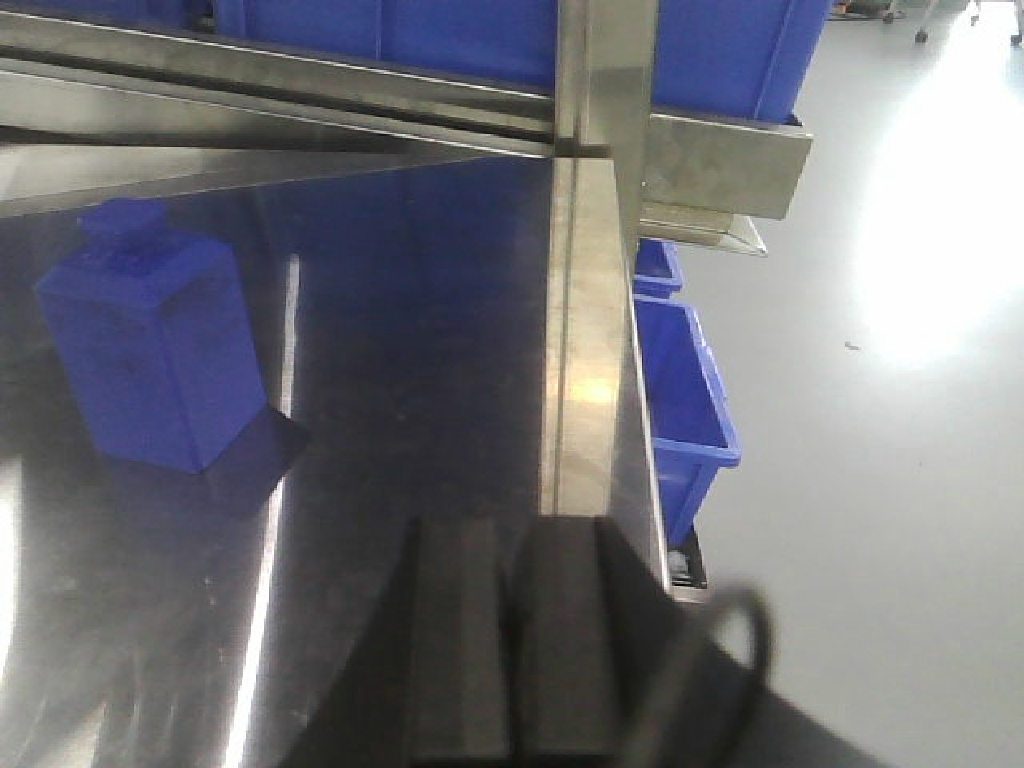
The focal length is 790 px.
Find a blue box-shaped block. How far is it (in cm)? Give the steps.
Pixel: (144, 308)
Opposite edges: (109, 201), (203, 469)
Span in the image = sqrt((203 - 109)^2 + (469 - 201)^2) = 284 px
True span ≈ 9.5 cm
Distance from the camera = focal length * true span / span in the image = 790 * 9.5 / 284 = 26.4 cm
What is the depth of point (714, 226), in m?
0.643
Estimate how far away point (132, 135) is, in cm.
57.4
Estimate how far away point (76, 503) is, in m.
0.267
